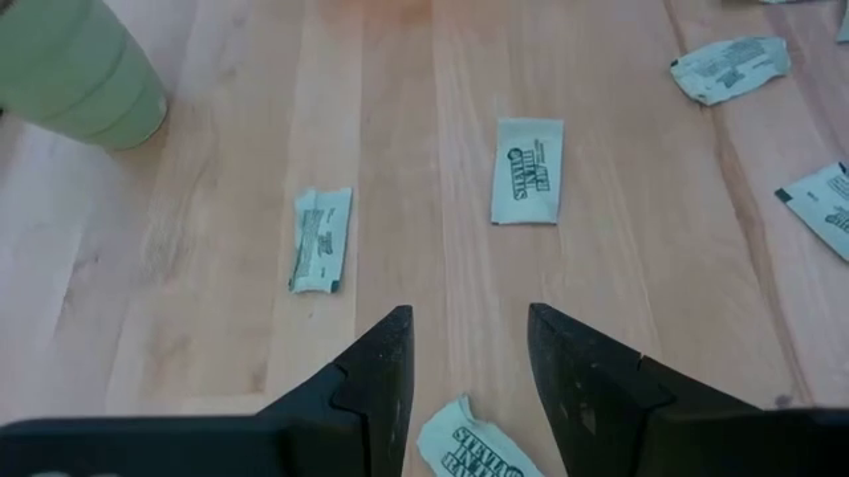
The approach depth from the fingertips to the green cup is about 15.7 centimetres.
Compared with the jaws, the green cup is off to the left.
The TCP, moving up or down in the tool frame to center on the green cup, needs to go 5.7 centimetres up.
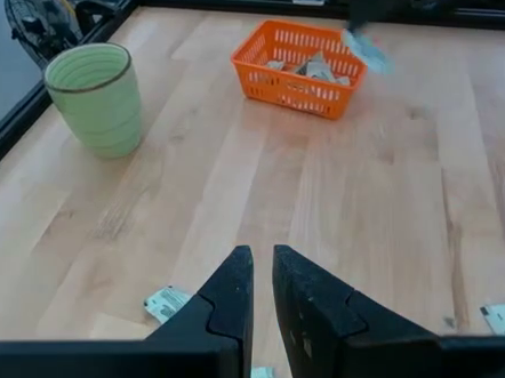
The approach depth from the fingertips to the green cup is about 26.7 centimetres.
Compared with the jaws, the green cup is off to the left.
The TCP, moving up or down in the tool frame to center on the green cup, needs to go 1.9 centimetres up.
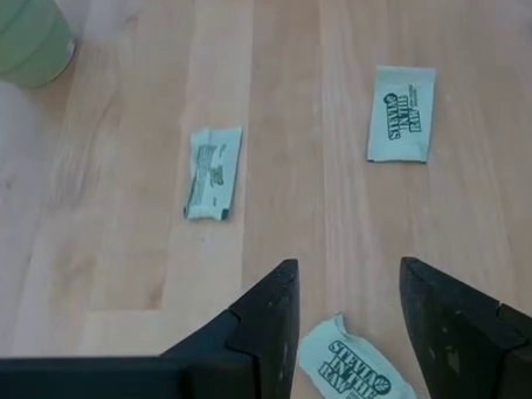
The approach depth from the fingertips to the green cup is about 16.0 centimetres.
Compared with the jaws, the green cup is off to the left.
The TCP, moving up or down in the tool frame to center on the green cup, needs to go 7.5 centimetres up.
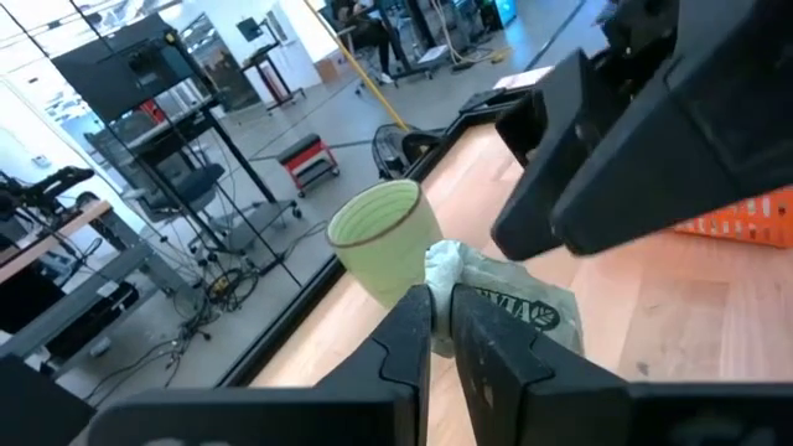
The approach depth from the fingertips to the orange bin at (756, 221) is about 14.0 centimetres.
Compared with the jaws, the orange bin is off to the right.
